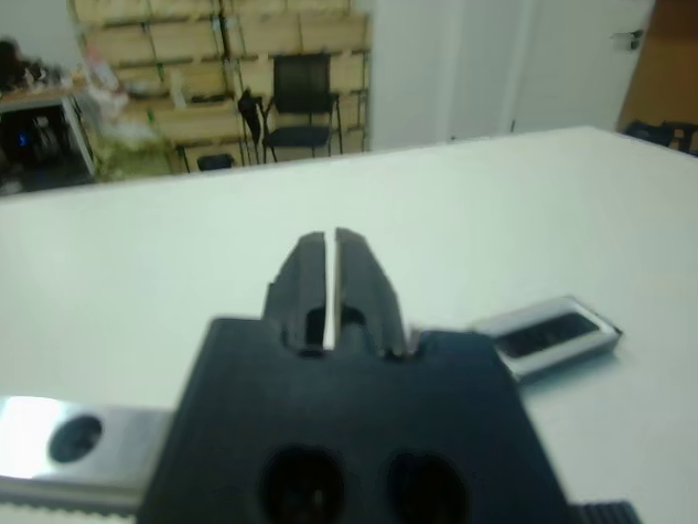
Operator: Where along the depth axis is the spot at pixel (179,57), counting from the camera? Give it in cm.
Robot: 226.8 cm
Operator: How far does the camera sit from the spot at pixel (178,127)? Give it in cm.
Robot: 234.7 cm
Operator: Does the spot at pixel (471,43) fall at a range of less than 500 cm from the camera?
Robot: yes
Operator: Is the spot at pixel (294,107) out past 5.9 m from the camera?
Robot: no
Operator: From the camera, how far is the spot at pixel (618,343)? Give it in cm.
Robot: 26.8 cm
